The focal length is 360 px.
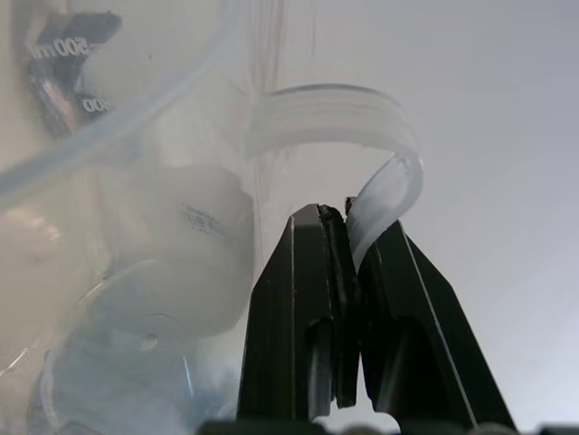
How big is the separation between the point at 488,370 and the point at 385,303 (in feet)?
0.061

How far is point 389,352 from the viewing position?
58mm

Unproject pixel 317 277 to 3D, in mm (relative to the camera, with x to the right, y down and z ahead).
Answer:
(5, 11, 61)

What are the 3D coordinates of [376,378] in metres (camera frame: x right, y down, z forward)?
(0.015, 0.028, 0.060)

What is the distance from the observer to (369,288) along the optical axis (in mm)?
63

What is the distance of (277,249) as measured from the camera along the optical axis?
0.221 ft

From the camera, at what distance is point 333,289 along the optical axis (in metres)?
0.061

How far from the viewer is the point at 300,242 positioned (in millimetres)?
67

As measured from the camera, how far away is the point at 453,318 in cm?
5.8

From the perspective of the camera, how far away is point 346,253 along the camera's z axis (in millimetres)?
66

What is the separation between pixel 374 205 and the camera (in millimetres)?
67

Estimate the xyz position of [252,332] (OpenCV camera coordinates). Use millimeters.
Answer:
(-6, 19, 57)

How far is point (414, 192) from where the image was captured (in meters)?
0.063

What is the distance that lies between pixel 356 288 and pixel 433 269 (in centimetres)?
1.5
